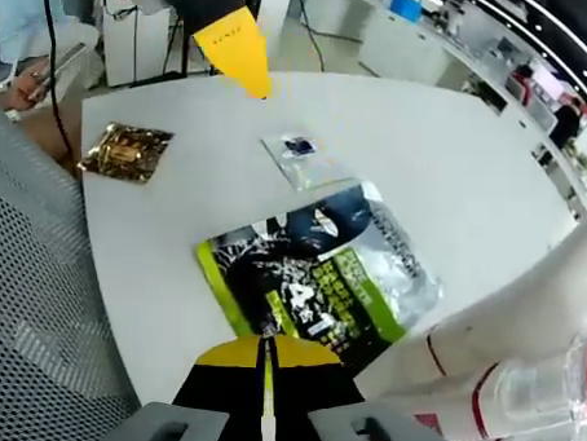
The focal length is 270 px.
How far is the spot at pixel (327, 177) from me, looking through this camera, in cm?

around 23.1 centimeters

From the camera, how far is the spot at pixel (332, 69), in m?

around 2.159 meters

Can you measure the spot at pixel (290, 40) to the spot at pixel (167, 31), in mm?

around 1544 millimeters

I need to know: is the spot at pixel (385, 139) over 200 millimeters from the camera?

yes

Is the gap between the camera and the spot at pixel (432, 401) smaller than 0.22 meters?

yes

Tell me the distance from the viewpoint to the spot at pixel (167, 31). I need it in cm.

around 115.9 centimeters

